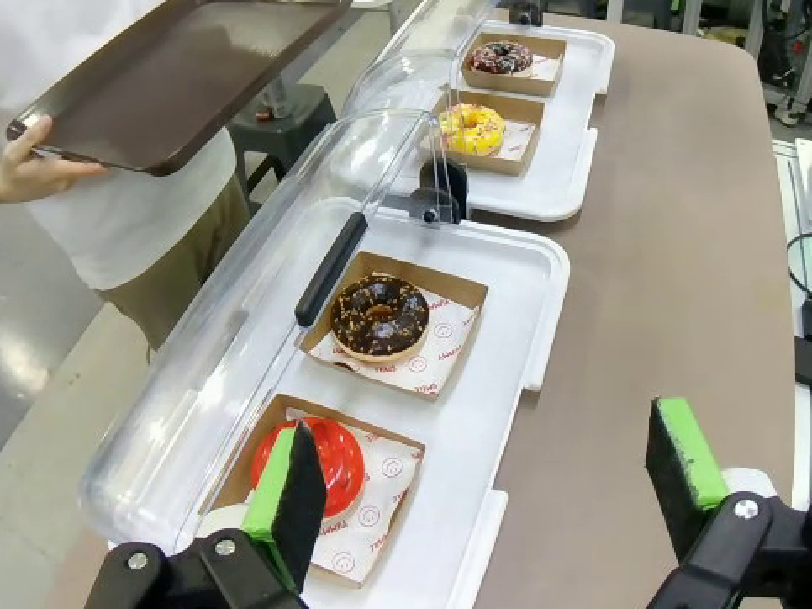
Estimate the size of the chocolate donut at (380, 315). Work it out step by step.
Real size ≈ 8.9 cm
Edges: (332, 317), (427, 317)
Size in the image = 427 − 332 = 95 px
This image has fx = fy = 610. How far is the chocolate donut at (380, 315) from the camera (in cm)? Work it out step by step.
Depth = focal length × real size / size in the image = 610 × 8.9 / 95 = 57.1 cm
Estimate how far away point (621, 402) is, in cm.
52.2
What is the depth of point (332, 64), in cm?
268.0
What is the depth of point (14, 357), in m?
1.66
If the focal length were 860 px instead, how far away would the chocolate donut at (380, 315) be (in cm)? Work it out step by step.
Depth = focal length × real size / size in the image = 860 × 8.9 / 95 = 80.6 cm
